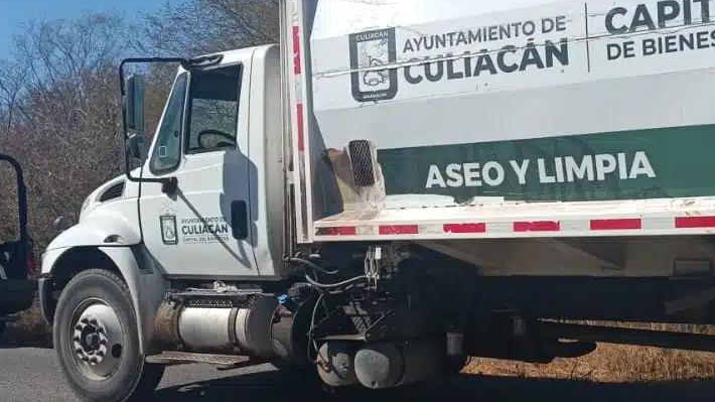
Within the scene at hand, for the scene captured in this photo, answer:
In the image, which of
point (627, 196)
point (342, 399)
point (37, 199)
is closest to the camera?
point (627, 196)

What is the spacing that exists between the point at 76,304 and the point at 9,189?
10877mm

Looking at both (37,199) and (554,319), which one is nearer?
(554,319)

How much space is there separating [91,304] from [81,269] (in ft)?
1.63

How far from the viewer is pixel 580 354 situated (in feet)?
26.1

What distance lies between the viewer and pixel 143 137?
879 cm

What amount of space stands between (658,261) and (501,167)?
1.02 meters

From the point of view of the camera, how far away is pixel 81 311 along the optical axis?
9.39m

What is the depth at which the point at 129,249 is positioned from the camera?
30.1 ft

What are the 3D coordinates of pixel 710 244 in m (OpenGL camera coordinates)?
(1.84, -0.22, -6.33)

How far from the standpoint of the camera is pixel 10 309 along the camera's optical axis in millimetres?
14748

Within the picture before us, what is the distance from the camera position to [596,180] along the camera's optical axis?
6.57 m

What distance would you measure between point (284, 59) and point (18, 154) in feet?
42.9

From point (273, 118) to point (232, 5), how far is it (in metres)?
10.7

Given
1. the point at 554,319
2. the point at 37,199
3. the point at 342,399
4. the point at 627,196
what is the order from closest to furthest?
the point at 627,196
the point at 554,319
the point at 342,399
the point at 37,199

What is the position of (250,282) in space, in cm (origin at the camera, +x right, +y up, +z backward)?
(-74, -57, -868)

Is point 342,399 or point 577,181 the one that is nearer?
point 577,181

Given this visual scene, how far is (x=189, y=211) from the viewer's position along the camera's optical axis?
346 inches

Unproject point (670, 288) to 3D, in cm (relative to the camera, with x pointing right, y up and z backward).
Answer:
(179, -50, -698)

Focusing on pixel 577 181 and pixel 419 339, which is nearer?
pixel 577 181

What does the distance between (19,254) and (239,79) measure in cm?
734

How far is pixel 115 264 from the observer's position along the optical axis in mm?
9259

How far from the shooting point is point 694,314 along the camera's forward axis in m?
7.04
